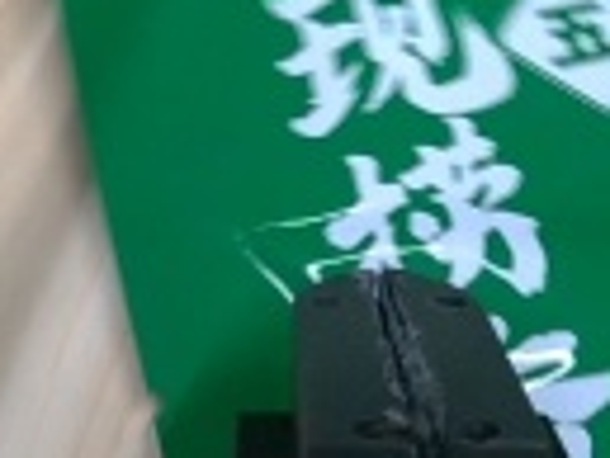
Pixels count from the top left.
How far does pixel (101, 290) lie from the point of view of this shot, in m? 0.118
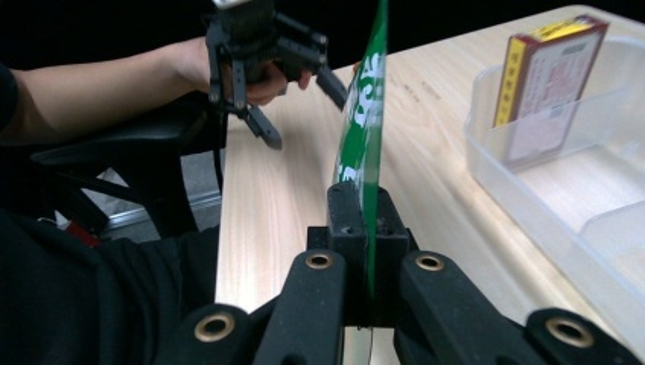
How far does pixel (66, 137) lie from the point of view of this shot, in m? 0.422
